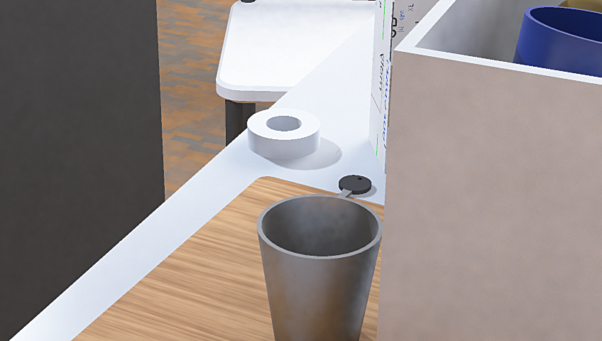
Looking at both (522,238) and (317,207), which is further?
(317,207)

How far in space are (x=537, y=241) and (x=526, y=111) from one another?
7.8 centimetres

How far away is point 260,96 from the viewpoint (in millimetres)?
1782

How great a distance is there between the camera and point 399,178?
64.7 cm

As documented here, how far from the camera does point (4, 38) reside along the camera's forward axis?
3.929 feet

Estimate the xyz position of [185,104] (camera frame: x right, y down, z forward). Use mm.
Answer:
(-285, -164, 2812)

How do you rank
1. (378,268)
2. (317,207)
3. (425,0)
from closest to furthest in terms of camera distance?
(317,207) → (378,268) → (425,0)

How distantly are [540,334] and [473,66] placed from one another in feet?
0.546

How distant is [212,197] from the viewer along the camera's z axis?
916mm

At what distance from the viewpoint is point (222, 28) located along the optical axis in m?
3.273

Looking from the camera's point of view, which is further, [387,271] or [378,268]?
[378,268]

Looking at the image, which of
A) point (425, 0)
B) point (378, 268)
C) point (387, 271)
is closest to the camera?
point (387, 271)

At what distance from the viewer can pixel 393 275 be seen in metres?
0.678

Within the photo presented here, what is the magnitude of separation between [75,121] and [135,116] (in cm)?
14.3

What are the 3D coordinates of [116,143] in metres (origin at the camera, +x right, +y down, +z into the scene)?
(-0.236, -0.034, 1.458)

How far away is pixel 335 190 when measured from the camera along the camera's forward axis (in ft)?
3.049

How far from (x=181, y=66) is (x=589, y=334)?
245.6 centimetres

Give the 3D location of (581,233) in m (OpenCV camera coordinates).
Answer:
(0.152, 0.034, 0.618)

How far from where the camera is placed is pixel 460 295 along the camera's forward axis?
0.665 metres

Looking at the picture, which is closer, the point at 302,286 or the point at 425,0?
the point at 302,286

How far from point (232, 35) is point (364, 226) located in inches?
50.07

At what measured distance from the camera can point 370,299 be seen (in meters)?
0.792

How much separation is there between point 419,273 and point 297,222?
0.355 ft
